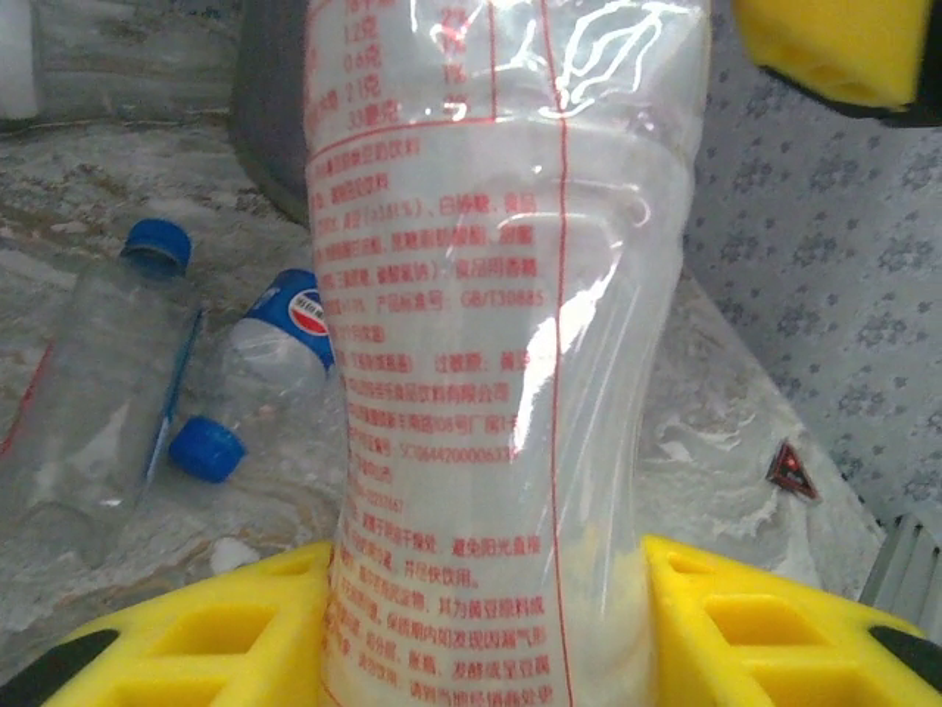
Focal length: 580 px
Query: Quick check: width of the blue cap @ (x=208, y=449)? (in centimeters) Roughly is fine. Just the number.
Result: 3
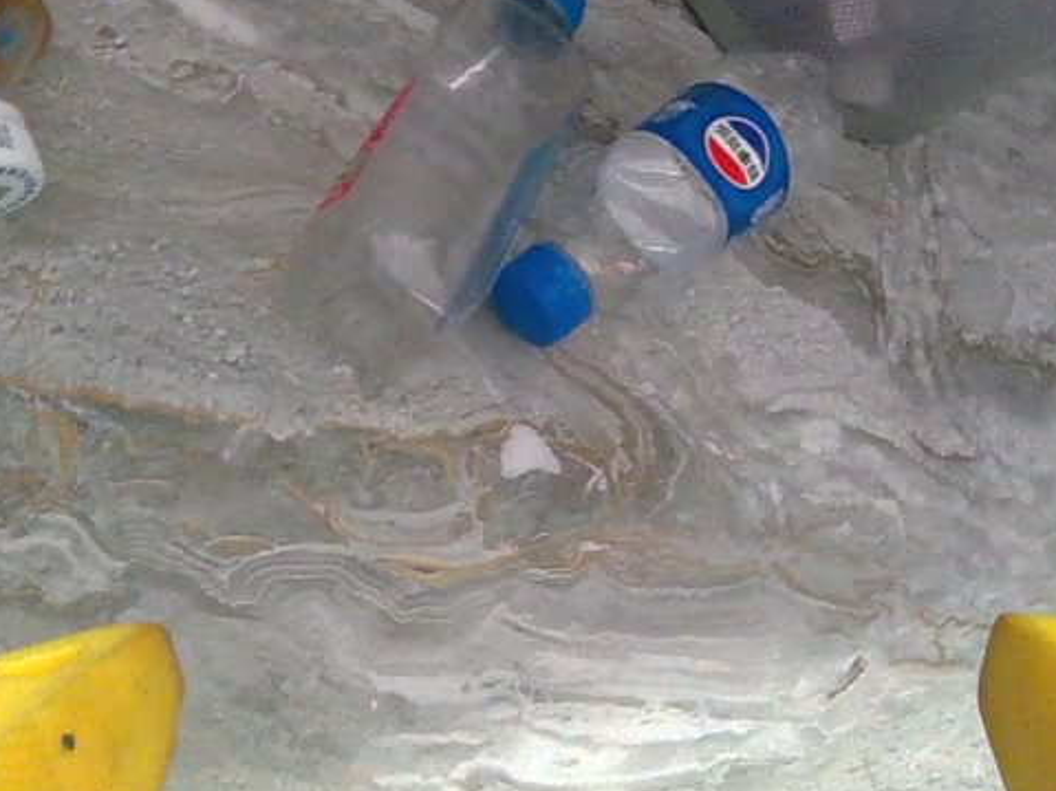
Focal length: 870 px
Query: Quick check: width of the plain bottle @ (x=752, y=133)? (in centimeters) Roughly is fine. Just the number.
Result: 5
